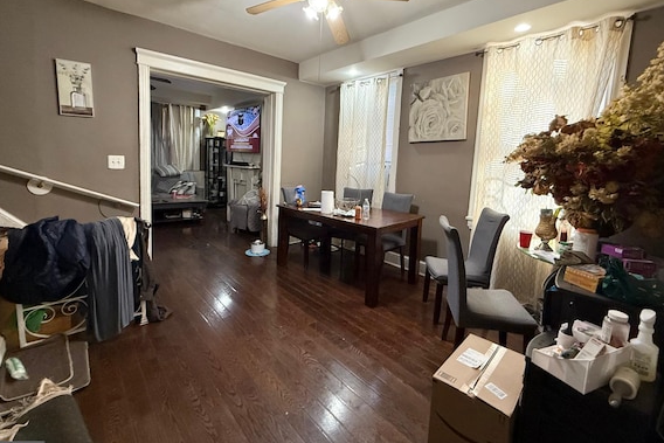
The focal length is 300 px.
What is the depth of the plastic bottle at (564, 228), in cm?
212.1
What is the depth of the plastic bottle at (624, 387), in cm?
85.8
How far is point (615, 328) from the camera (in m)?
0.923
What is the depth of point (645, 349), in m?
0.894
